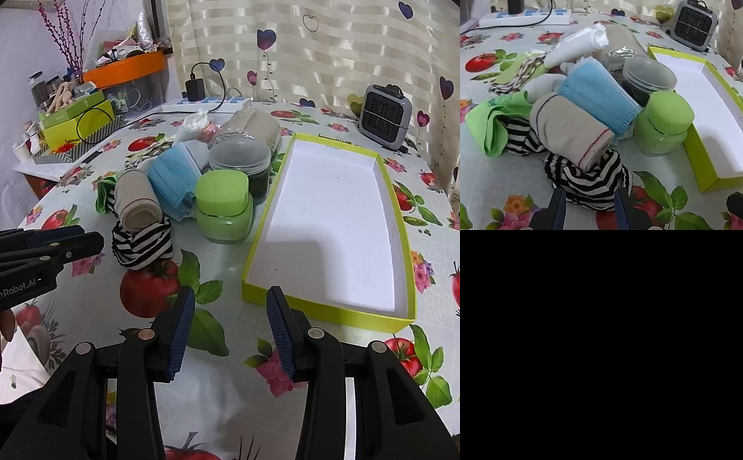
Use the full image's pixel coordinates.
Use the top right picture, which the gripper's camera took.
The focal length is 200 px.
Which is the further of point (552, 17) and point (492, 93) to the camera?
point (552, 17)

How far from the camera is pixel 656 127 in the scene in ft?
0.64

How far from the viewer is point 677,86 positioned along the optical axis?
1.106ft

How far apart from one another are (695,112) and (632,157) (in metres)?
0.15

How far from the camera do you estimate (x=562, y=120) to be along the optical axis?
0.17 meters

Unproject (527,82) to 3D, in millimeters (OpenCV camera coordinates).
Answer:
(-96, -45, 245)

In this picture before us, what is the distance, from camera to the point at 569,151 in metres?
0.16

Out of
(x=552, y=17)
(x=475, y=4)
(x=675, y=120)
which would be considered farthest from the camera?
(x=475, y=4)

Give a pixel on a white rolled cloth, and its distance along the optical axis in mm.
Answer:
[578,45], 240 mm

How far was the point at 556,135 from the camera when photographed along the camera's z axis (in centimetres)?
16.6

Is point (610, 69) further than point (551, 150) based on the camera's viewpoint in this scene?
Yes

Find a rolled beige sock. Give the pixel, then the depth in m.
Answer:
[573, 129], 0.164 m

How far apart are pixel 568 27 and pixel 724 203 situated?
0.49 metres

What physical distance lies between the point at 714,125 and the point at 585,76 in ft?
0.72

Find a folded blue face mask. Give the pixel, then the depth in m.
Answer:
(598, 97), 0.205 m

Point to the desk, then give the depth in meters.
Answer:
(492,168), 0.179 meters

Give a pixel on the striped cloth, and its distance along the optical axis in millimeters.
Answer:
(589, 178), 162 millimeters

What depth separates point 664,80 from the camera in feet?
0.76

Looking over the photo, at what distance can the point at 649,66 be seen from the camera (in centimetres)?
25.1

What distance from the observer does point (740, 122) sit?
295mm

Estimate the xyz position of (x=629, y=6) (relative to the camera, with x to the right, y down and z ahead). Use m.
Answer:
(0.095, -0.364, 0.585)

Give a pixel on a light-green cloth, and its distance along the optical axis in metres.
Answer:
[492,126], 0.174 metres

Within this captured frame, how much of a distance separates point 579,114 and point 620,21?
502mm
